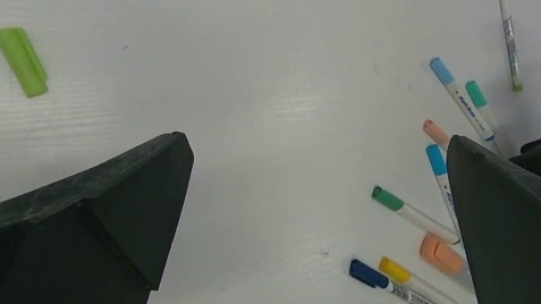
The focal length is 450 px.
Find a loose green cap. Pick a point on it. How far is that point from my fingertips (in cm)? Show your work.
Where the fingertips would meet: pixel (316, 143), depth ≈ 15.0 cm
Loose green cap: pixel (19, 59), depth ≈ 24.7 cm
Forward = object depth − fingertip depth = 24.7 − 15.0 = 9.7 cm
Right of the fingertips ≈ -17.1 cm
Down from the fingertips ≈ -3.6 cm
Distance = √(forward² + right² + down²) = √(9.7² + (-17.1)² + (-3.6)²) = 20.0 cm
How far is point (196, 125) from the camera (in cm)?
31.2
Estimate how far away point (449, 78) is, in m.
0.470
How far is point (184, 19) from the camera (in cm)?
31.4
